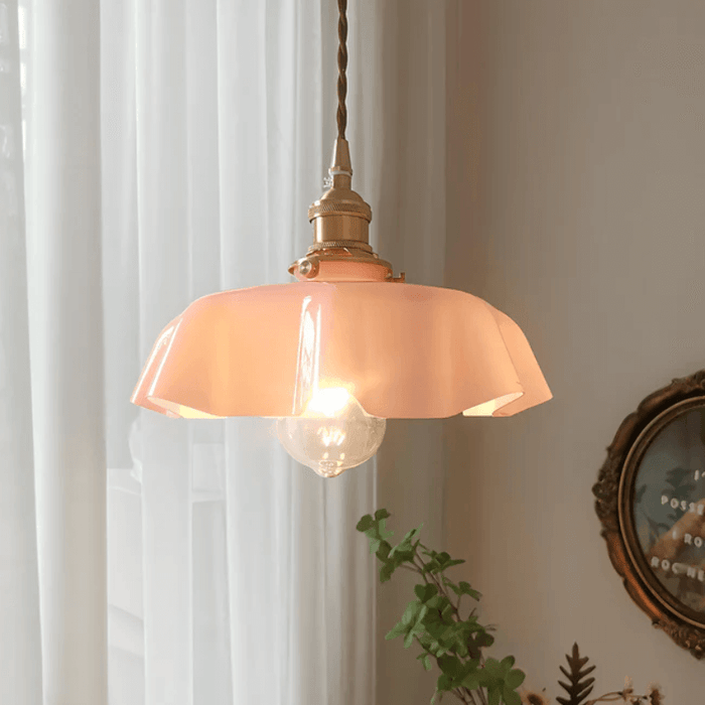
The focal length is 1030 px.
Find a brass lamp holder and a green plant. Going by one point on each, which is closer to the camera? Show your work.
Brass lamp holder: pixel (341, 232), depth ~ 67.9 cm
Green plant: pixel (443, 620), depth ~ 94.1 cm
Comparison: 67.9 < 94.1
Answer: brass lamp holder
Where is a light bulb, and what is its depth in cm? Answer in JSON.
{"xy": [331, 433], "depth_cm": 68.0}
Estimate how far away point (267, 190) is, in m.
1.060
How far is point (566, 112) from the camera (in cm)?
118.3
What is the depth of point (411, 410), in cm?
55.6
